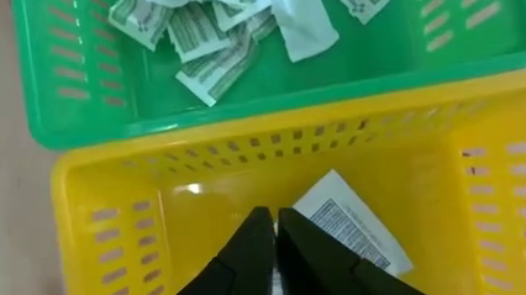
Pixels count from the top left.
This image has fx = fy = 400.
(1) the white packet at pixel (199, 38) how wide
I need it in centimeters. Round it. Number only.
Solution: 2
(2) How far off is the white packet at pixel (199, 38) from the white sachet at pixel (309, 32), in centimeters? Round it. Number only.
Solution: 5
